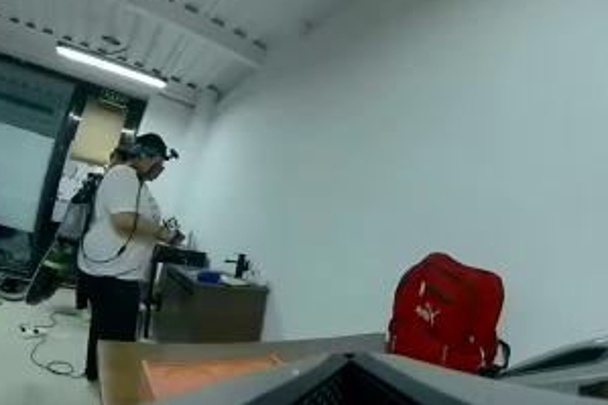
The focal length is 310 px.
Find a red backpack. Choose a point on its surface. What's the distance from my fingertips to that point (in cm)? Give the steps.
Where the fingertips would meet: at (358, 352), depth: about 11.0 cm
Red backpack: at (446, 302), depth: about 82.6 cm
Forward = object depth - fingertip depth = 82.6 - 11.0 = 71.6 cm
Right of the fingertips: about 30.2 cm
Down from the fingertips: about 20.5 cm
Total distance = sqrt(forward^2 + right^2 + down^2) = sqrt(71.6^2 + 30.2^2 + 20.5^2) = 80.4 cm
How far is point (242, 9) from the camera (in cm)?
221.7
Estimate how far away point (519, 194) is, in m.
0.932
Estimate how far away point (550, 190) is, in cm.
86.2
